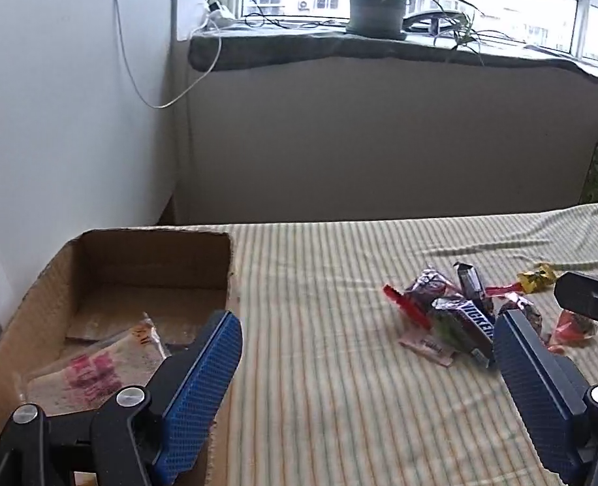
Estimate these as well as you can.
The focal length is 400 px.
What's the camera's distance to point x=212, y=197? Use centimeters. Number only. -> 92.1
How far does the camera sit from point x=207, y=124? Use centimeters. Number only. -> 82.8
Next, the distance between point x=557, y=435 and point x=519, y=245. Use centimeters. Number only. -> 43.2
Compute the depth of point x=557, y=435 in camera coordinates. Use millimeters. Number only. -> 66
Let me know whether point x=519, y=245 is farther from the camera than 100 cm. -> Nope
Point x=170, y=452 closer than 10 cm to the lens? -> Yep
